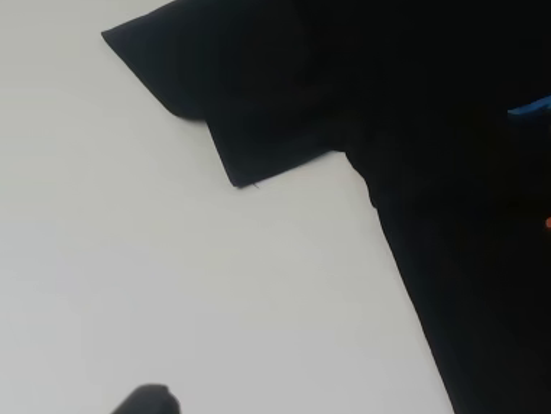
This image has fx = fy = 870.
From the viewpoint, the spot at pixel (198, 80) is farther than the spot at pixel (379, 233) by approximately 7.4 cm.
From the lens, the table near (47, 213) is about 48.3 cm away.
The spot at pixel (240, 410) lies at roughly 40.4 cm from the camera.
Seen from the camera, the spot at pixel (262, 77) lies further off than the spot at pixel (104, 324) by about 9.9 cm.
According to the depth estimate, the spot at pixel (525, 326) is 42.1 cm from the camera.
